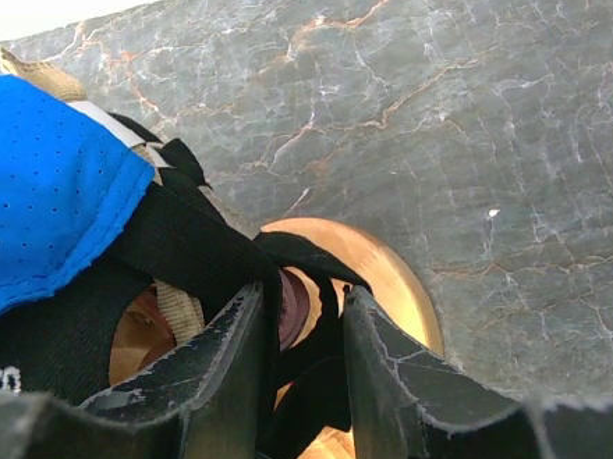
[request] How far off is pixel (475, 177) from whoever took this picture, in inches?
[reply] Close to 10.7 inches.
[request] Find the depth of pixel (92, 123). Use inches.
[reply] Roughly 4.4 inches from the viewpoint.
[request] How distant is pixel (475, 177) from pixel (259, 262), in inches?
[reply] Around 6.6 inches, point to point.
[request] Please report the distance between the lens and pixel (259, 262). Use inches.
[reply] Roughly 5.5 inches from the viewpoint.
[request] In this picture, how far from the camera is pixel (564, 157), in inches?
[reply] Pixel (564, 157) sits about 9.9 inches away.
